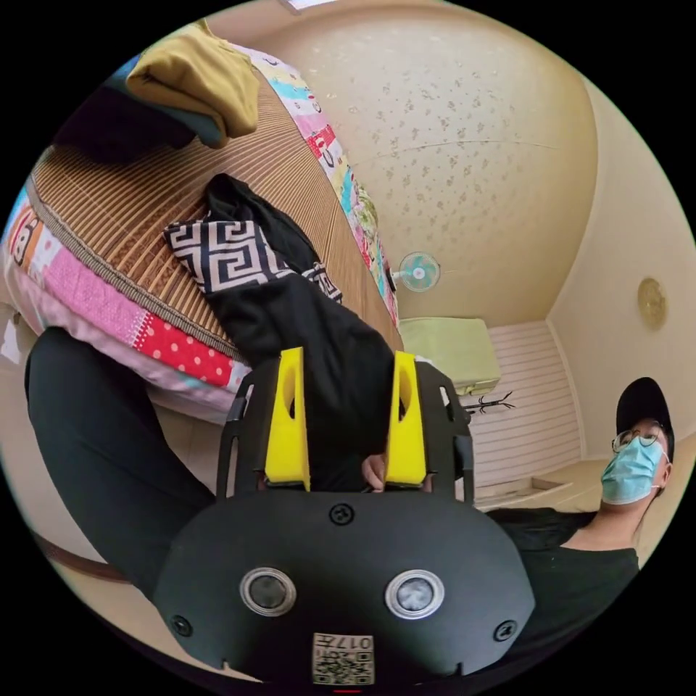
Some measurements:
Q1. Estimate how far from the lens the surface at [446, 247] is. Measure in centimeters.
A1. Roughly 194.8 cm.

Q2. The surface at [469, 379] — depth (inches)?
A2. Roughly 97.9 in from the viewpoint.

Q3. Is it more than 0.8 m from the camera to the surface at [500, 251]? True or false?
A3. True

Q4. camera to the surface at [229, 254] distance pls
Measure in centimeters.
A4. Roughly 23.2 cm from the viewpoint.

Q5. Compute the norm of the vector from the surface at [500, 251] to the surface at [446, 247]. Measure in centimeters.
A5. approx 70.6 cm

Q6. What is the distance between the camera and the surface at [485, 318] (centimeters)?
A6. Depth: 286.4 cm.

